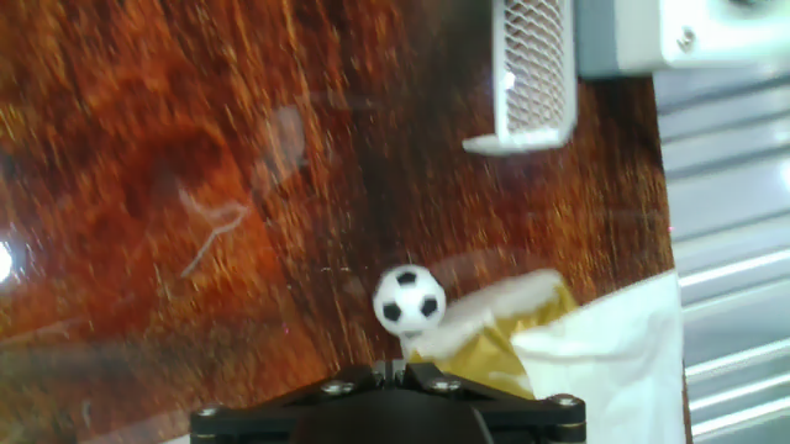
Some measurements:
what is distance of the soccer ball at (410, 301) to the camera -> Roughly 272 millimetres.
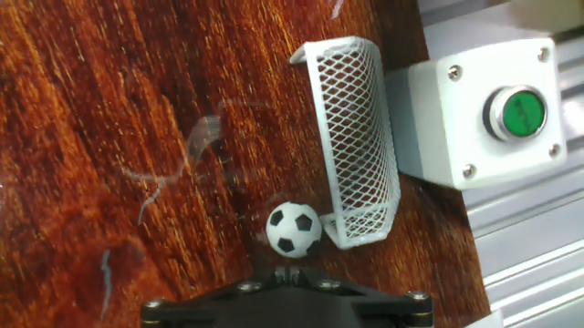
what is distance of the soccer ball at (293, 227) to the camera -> Roughly 249 millimetres.
